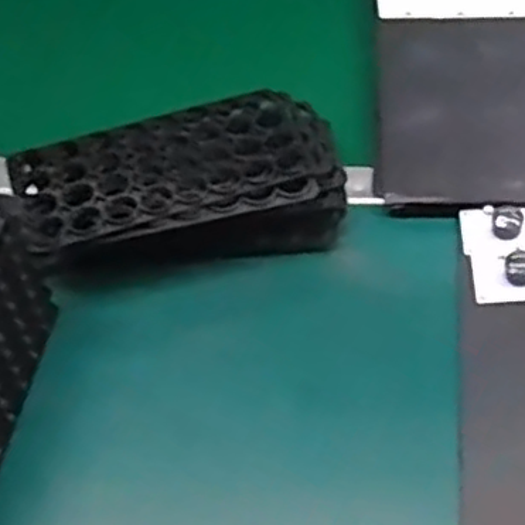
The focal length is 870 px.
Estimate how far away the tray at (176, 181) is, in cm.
61.7
